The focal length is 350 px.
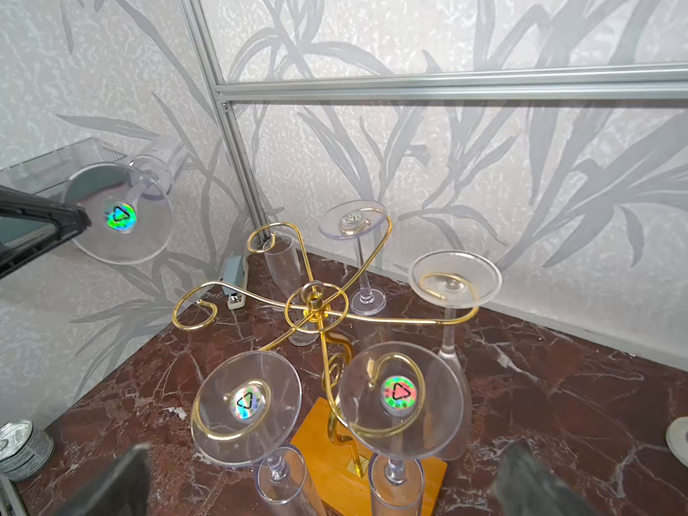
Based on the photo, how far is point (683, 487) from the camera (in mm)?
448

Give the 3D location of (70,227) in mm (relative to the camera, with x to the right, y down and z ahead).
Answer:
(-186, -19, 223)

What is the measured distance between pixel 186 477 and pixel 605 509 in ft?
1.871

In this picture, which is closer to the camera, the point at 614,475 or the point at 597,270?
the point at 614,475

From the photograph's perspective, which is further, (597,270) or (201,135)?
(201,135)

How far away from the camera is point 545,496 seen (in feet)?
0.250

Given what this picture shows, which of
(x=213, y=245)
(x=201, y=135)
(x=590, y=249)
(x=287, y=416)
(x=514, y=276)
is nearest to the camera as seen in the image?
(x=287, y=416)

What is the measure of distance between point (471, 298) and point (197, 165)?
0.775 meters

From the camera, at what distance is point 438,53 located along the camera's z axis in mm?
548

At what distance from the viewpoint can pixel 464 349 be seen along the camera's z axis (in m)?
0.636

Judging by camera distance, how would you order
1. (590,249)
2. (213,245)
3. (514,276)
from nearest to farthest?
(590,249)
(514,276)
(213,245)

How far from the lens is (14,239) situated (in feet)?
0.722

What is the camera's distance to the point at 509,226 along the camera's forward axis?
64.0cm

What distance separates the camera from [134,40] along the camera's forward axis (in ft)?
2.199

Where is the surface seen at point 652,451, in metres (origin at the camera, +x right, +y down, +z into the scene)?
(0.400, 0.237, 0.481)

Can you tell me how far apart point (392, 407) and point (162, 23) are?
2.772ft

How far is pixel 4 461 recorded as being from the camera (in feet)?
1.706

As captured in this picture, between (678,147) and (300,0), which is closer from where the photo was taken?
(678,147)

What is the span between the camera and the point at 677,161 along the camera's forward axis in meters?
0.471

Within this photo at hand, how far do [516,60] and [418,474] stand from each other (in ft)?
1.660

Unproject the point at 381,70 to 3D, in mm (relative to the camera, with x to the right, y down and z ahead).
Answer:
(62, -304, 611)

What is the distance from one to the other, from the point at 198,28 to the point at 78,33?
0.241 m

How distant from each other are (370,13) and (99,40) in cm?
50.4
